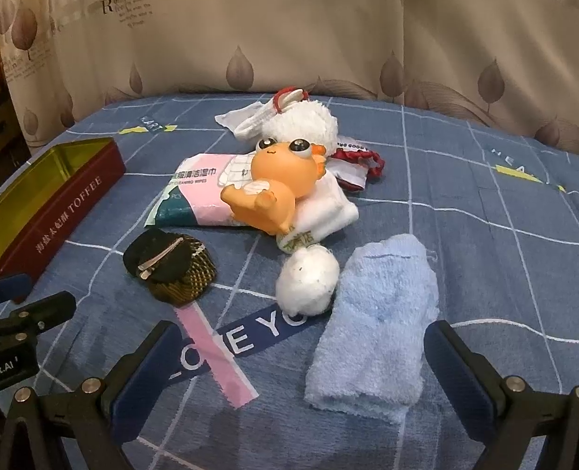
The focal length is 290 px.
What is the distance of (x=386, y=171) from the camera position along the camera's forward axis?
29.6 cm

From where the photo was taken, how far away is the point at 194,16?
0.385 metres

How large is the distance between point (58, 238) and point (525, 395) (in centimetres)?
36.7

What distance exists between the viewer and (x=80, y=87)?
0.534m

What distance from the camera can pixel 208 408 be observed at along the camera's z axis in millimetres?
139

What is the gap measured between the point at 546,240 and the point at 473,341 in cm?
17.5

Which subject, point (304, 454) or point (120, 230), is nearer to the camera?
point (304, 454)

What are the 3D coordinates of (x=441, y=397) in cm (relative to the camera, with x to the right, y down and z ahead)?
(8.7, 9.5, 13.1)

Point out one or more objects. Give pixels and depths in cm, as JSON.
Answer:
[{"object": "orange toy", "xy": [274, 193], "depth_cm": 18.6}, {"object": "folded blue towel", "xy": [375, 319], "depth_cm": 15.1}, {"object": "white ball", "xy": [308, 279], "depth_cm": 15.9}]

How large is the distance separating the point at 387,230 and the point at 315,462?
18.4cm

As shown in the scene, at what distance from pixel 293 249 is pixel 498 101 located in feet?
1.529

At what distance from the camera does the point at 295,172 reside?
0.635 feet

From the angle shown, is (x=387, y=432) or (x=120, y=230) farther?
(x=120, y=230)

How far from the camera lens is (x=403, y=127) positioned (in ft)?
1.236

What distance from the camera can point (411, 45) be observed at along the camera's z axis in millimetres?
361

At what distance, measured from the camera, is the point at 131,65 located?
49.7cm

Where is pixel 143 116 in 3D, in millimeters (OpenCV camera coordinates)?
(-285, -231, 475)
